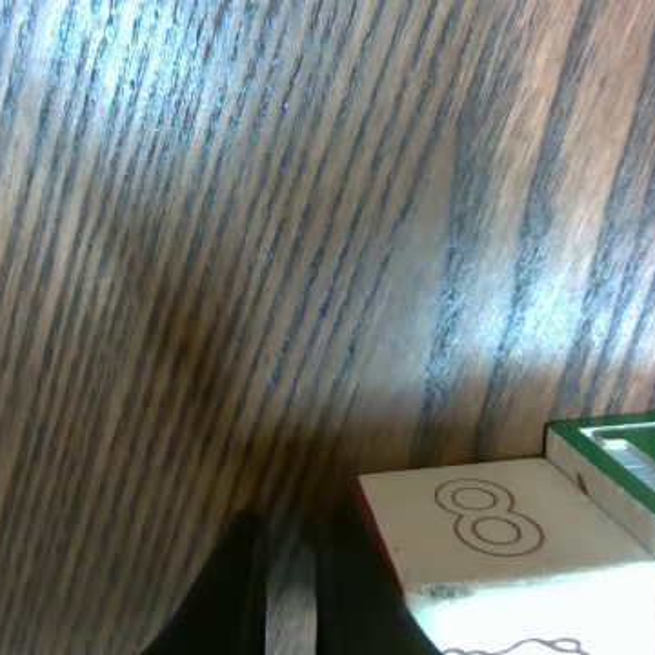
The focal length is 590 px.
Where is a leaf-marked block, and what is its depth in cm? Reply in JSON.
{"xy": [526, 575], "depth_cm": 6.8}
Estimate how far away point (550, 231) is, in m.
0.09
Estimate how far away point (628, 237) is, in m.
0.09
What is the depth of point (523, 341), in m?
0.09
